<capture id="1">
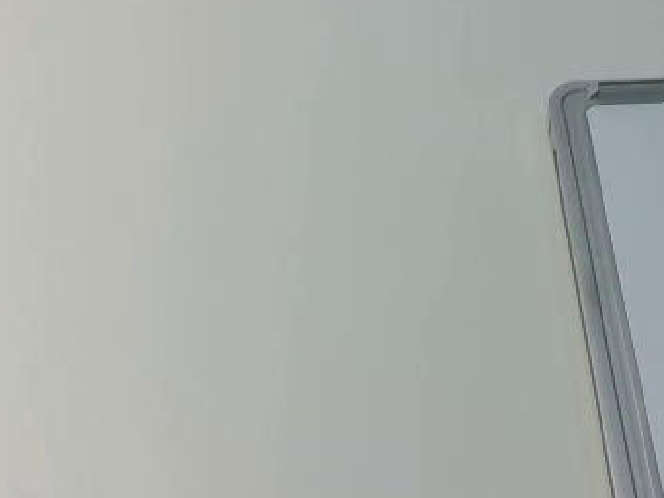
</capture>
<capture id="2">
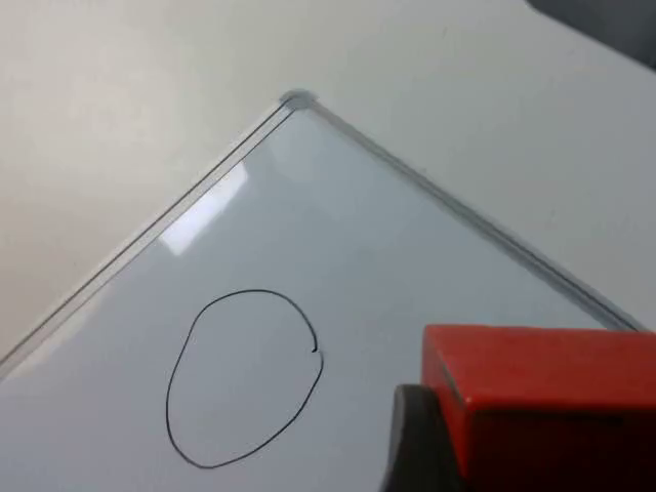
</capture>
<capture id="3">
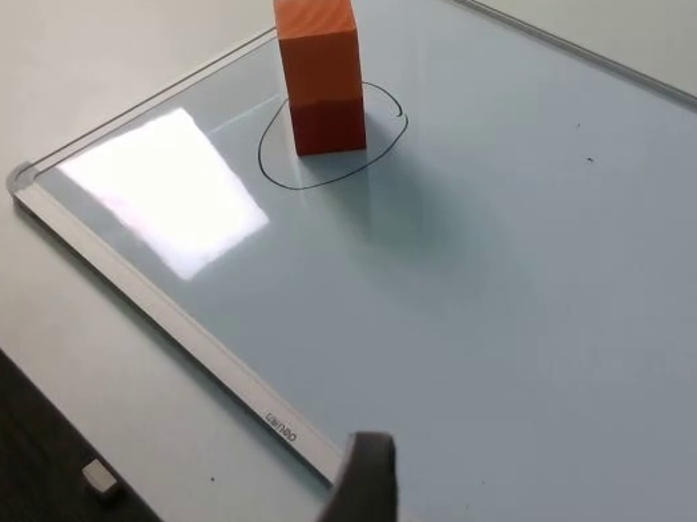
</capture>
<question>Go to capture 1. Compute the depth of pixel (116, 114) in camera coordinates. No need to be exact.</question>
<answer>About 24in.</answer>
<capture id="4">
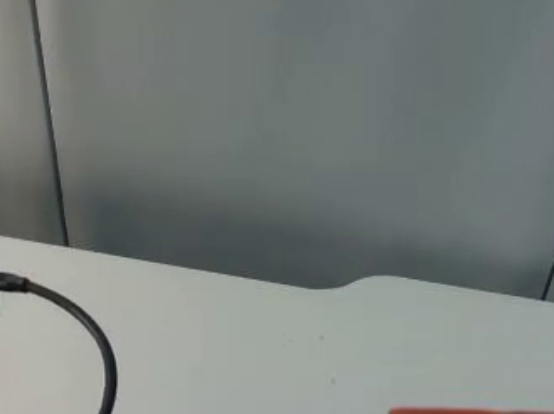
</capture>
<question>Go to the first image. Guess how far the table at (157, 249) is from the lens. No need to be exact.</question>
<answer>It's roughly 21in from the lens.</answer>
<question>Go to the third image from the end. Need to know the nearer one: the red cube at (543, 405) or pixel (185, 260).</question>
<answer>The nearer one is the red cube at (543, 405).</answer>
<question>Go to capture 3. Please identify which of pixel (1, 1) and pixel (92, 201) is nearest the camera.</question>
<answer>Pixel (92, 201) is in front.</answer>
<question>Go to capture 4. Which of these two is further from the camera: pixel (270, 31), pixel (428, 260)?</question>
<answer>Pixel (428, 260).</answer>
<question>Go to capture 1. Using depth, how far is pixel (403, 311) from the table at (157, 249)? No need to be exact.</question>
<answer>Roughly 5in in a straight line.</answer>
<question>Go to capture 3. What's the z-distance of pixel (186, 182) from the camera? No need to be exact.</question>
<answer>Depth: 22in.</answer>
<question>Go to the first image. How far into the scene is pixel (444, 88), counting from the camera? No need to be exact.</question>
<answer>Somewhere near 24in.</answer>
